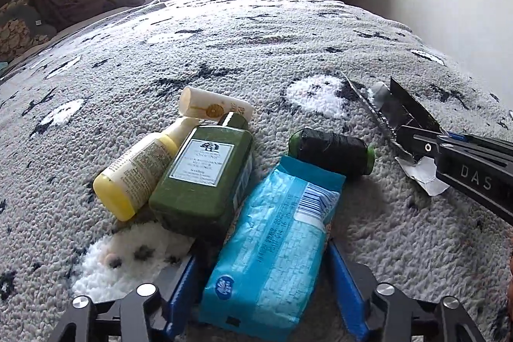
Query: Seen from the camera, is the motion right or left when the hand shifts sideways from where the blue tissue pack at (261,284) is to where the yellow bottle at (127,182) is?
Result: left
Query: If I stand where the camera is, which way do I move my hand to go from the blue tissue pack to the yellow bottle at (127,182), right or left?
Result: left
